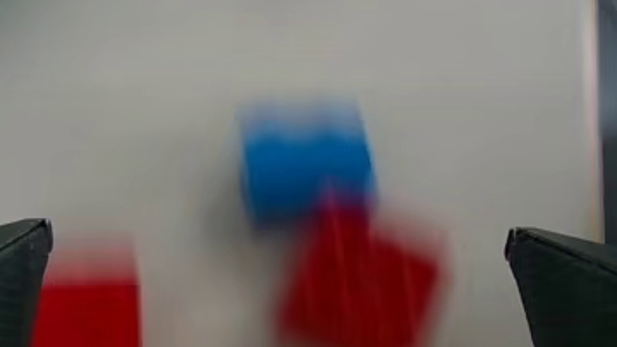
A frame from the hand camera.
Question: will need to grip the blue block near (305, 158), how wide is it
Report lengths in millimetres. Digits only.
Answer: 33

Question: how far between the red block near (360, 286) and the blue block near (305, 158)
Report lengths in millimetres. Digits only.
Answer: 40

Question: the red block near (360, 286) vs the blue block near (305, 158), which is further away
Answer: blue block

